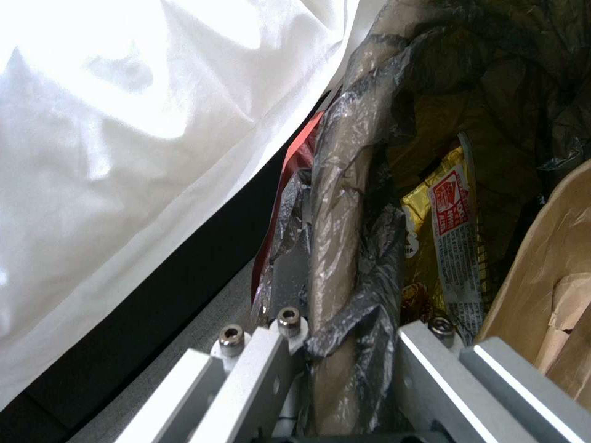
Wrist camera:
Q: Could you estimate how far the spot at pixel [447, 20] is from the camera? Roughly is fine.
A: 126 mm
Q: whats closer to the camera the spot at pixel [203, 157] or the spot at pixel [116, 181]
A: the spot at pixel [116, 181]
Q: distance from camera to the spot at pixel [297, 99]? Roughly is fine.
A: 330 mm
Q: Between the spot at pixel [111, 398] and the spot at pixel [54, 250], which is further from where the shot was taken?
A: the spot at pixel [111, 398]
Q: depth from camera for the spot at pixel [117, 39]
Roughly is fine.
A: 228 mm
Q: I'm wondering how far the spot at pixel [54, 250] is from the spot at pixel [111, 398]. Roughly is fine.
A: 135 mm
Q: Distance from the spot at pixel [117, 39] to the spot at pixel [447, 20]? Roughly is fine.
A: 225 mm
